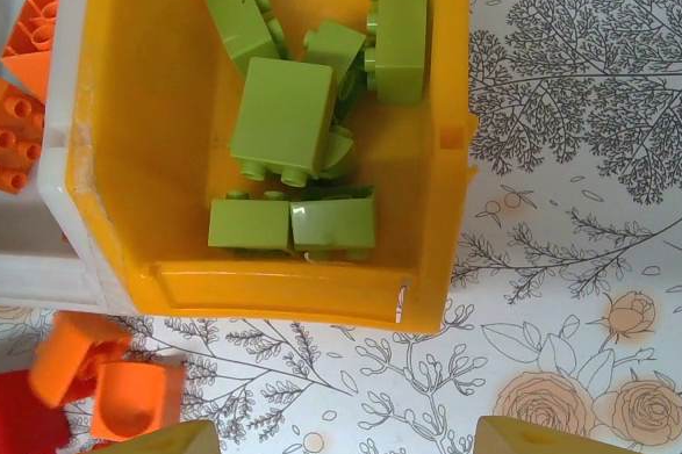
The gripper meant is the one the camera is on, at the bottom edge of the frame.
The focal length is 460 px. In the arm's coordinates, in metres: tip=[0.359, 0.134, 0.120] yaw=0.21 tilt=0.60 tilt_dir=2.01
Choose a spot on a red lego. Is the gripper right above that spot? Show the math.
Red lego: at (14, 430)
Where the gripper would land: (381, 382)
Error right in the image ≈ -0.152 m
Error up in the image ≈ -0.017 m
Image right, in the arm's axes = (cos(yaw), sin(yaw)) = (cos(0.21), sin(0.21)) = (0.978, 0.208)
Image up, in the arm's axes = (-sin(yaw), cos(yaw)) = (-0.208, 0.978)
Move = error right * image right + error up * image up = -0.152 * (0.978, 0.208) + (-0.017) * (-0.208, 0.978) = (-0.145, -0.048) m
Target = tip + move = (0.359, 0.134) + (-0.145, -0.048) = (0.214, 0.086) m
Distance to move = sqrt((-0.145)^2 + (-0.048)^2) = 0.153 m
Lined up (within 0.02 m)? 0.153 >= 0.02, so no
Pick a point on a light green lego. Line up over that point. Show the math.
Light green lego: at (280, 136)
Where the gripper would land: (381, 382)
Error right in the image ≈ -0.030 m
Error up in the image ≈ 0.091 m
Image right, in the arm's axes = (cos(yaw), sin(yaw)) = (cos(0.21), sin(0.21)) = (0.978, 0.208)
Image up, in the arm's axes = (-sin(yaw), cos(yaw)) = (-0.208, 0.978)
Move = error right * image right + error up * image up = -0.030 * (0.978, 0.208) + 0.091 * (-0.208, 0.978) = (-0.048, 0.083) m
Target = tip + move = (0.359, 0.134) + (-0.048, 0.083) = (0.311, 0.217) m
Distance to move = sqrt((-0.048)^2 + 0.083^2) = 0.096 m
Lined up already (within 0.02 m)? 0.096 >= 0.02, so no
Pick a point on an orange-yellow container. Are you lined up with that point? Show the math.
Orange-yellow container: at (160, 84)
Where the gripper would land: (381, 382)
Error right in the image ≈ -0.077 m
Error up in the image ≈ 0.117 m
Image right, in the arm's axes = (cos(yaw), sin(yaw)) = (cos(0.21), sin(0.21)) = (0.978, 0.208)
Image up, in the arm's axes = (-sin(yaw), cos(yaw)) = (-0.208, 0.978)
Move = error right * image right + error up * image up = -0.077 * (0.978, 0.208) + 0.117 * (-0.208, 0.978) = (-0.100, 0.098) m
Target = tip + move = (0.359, 0.134) + (-0.100, 0.098) = (0.259, 0.232) m
Distance to move = sqrt((-0.100)^2 + 0.098^2) = 0.140 m
Lined up (within 0.02 m)? 0.140 >= 0.02, so no
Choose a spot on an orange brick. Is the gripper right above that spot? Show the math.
Orange brick: at (6, 116)
Where the gripper would land: (381, 382)
Error right in the image ≈ -0.165 m
Error up in the image ≈ 0.121 m
Image right, in the arm's axes = (cos(yaw), sin(yaw)) = (cos(0.21), sin(0.21)) = (0.978, 0.208)
Image up, in the arm's axes = (-sin(yaw), cos(yaw)) = (-0.208, 0.978)
Move = error right * image right + error up * image up = -0.165 * (0.978, 0.208) + 0.121 * (-0.208, 0.978) = (-0.187, 0.084) m
Target = tip + move = (0.359, 0.134) + (-0.187, 0.084) = (0.172, 0.218) m
Distance to move = sqrt((-0.187)^2 + 0.084^2) = 0.205 m
Lined up (within 0.02 m)? 0.205 >= 0.02, so no
